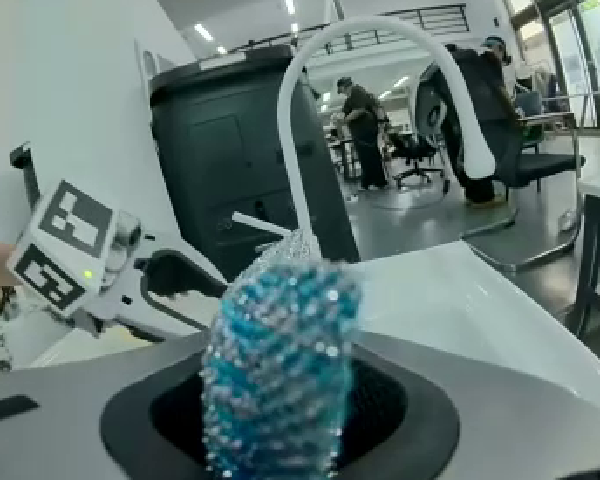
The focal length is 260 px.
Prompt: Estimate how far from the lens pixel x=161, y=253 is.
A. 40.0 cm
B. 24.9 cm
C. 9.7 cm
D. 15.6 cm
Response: B. 24.9 cm

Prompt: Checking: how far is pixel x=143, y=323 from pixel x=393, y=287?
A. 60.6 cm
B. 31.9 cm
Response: B. 31.9 cm

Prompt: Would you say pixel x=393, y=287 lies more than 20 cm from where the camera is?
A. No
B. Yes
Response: B. Yes

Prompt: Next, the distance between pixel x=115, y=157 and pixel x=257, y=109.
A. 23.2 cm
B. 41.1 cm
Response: B. 41.1 cm

